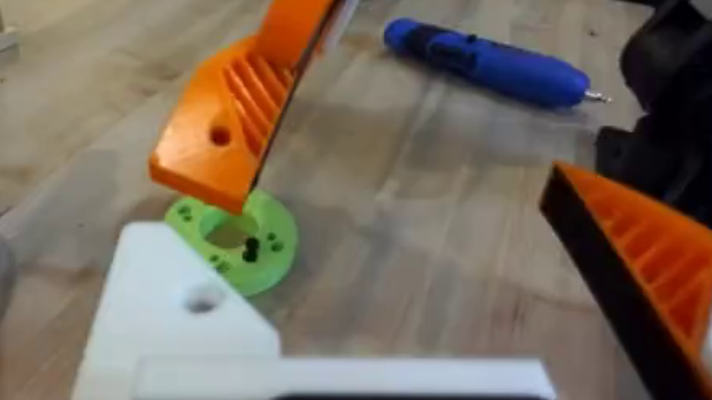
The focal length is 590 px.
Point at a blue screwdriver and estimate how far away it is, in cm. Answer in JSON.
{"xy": [527, 75], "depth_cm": 56.3}
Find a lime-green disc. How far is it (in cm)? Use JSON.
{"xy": [254, 265], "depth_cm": 35.7}
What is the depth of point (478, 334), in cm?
35.2
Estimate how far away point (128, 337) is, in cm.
10.2
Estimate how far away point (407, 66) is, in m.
0.628
